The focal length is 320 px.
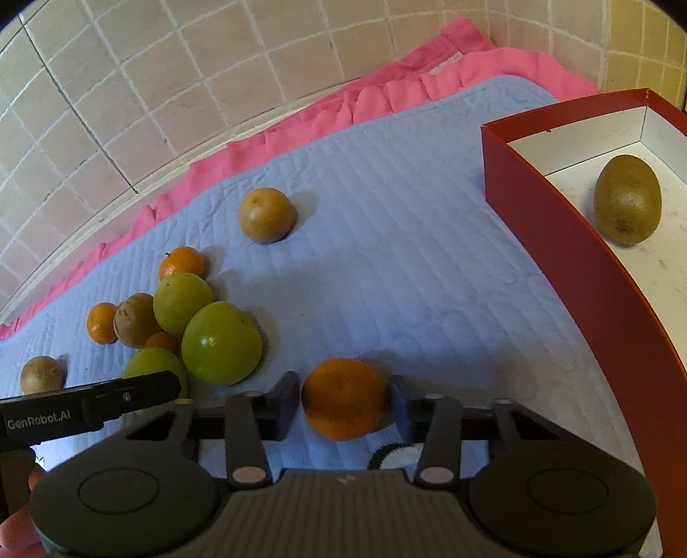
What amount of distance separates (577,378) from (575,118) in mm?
191

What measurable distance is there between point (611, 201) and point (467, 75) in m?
0.245

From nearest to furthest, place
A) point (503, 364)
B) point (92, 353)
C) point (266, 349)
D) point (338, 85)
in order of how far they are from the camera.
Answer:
point (503, 364)
point (266, 349)
point (92, 353)
point (338, 85)

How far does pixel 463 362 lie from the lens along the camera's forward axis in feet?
0.536

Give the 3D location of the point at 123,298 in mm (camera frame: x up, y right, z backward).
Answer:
(4, -221, -266)

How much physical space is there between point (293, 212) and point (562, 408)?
0.227 meters

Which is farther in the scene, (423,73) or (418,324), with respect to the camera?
(423,73)

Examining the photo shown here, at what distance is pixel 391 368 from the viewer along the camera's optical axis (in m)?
0.173

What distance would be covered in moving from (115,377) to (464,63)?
0.484 m

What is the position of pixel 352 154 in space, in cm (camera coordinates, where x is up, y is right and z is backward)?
(13.9, 0.6, -28.1)

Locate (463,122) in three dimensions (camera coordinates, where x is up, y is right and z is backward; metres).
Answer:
(0.179, 0.117, -0.269)

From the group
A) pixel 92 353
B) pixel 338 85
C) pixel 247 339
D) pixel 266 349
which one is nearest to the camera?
pixel 247 339

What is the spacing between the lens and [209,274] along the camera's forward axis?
0.816 feet

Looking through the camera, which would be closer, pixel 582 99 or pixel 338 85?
pixel 582 99

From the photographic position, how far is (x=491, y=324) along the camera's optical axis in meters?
0.170

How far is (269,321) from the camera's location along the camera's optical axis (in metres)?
0.210

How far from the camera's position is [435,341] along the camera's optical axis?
17.4cm

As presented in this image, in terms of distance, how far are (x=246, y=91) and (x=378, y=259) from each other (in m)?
0.266

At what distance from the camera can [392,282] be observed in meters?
0.201

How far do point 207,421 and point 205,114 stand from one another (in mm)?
358

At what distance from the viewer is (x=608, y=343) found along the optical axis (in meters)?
0.124

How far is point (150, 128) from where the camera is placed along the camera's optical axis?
287 mm

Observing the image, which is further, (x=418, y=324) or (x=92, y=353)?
(x=92, y=353)
